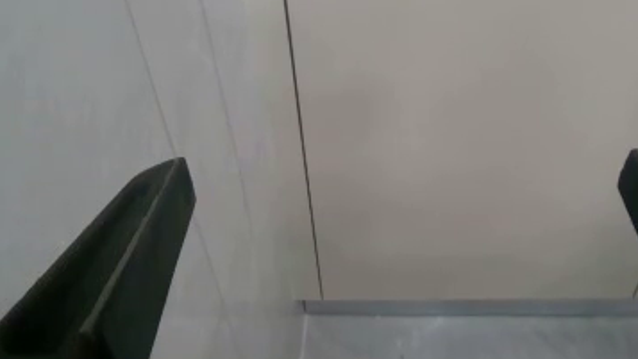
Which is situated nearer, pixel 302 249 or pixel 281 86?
pixel 281 86

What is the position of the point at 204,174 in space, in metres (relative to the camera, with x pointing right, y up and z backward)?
(-0.070, 0.003, -0.366)

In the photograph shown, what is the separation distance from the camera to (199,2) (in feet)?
1.190

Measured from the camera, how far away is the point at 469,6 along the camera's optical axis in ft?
1.528

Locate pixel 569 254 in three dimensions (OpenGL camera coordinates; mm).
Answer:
(295, -88, -661)

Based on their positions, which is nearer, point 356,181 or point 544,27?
point 544,27

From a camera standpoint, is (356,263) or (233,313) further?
(356,263)

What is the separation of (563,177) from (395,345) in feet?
1.150

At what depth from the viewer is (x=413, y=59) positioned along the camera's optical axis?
49.9 centimetres

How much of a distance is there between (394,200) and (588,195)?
0.208 meters

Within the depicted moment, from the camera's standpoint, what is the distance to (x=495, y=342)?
78.6 centimetres

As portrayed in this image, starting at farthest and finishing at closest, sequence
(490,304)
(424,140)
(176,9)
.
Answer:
(490,304)
(424,140)
(176,9)

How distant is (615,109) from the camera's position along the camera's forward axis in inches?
20.37

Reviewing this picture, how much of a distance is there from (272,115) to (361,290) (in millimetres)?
270

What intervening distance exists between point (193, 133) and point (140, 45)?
0.273 ft

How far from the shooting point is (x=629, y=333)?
782 mm

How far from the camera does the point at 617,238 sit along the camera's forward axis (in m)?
0.639

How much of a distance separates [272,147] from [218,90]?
187mm

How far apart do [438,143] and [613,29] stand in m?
0.181

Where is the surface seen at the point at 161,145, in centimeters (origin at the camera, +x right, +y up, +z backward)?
(-7.7, 1.7, -29.5)

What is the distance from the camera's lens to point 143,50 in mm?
276

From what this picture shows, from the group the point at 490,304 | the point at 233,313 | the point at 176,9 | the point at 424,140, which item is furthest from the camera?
the point at 490,304

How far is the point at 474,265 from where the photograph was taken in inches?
26.74
